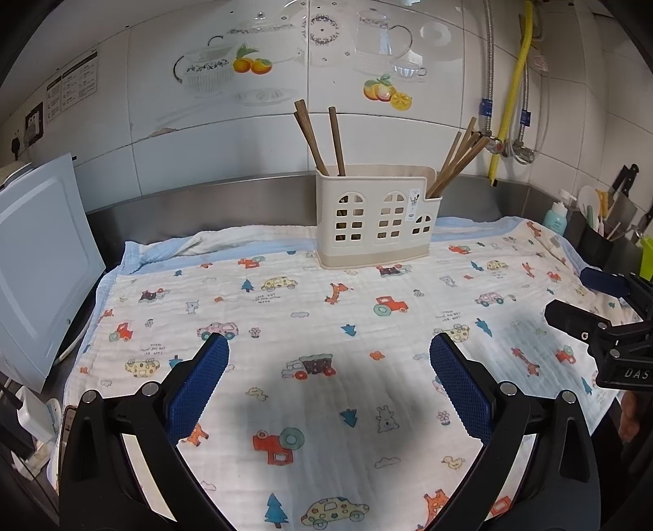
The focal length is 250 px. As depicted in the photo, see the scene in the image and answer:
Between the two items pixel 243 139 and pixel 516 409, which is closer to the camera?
pixel 516 409

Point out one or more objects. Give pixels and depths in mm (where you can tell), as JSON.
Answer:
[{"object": "cartoon-print cloth", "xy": [326, 326], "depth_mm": 286}, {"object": "cream utensil holder", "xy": [375, 216], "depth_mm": 341}, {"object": "white microwave", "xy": [36, 277]}]

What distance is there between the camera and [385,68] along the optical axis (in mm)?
347

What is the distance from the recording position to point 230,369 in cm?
23.0

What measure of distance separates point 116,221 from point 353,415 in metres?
0.52

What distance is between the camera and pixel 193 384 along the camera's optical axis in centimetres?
7.3

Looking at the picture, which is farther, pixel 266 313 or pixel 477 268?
pixel 477 268

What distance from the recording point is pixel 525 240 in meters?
0.48

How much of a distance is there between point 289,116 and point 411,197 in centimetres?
24.5

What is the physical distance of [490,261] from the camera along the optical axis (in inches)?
15.80

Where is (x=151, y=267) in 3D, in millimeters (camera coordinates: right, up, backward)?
(-321, -6, -372)

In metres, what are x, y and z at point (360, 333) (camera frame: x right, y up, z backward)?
(0.035, -0.079, -0.279)

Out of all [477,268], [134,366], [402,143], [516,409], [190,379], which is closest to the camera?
[516,409]

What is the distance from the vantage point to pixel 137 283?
0.33 meters

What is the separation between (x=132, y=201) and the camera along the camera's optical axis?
35.5cm

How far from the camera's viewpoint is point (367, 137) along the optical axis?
1.385 feet

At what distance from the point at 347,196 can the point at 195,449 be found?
331mm

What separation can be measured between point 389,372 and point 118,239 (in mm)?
534
